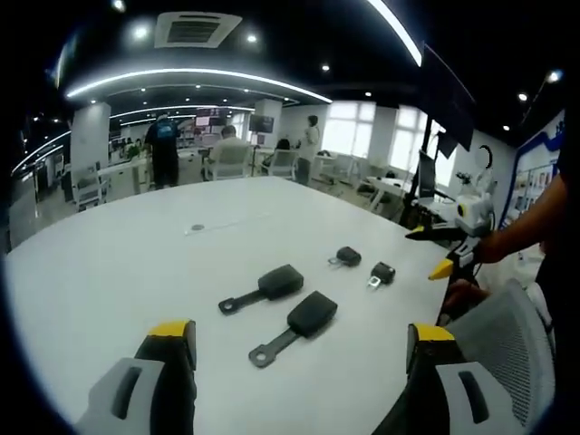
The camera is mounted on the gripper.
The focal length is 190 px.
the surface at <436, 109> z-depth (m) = 0.55
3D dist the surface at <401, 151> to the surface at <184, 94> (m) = 6.64
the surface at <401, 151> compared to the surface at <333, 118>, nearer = surface at <401, 151>
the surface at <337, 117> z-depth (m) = 4.83
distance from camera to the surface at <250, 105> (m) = 5.74
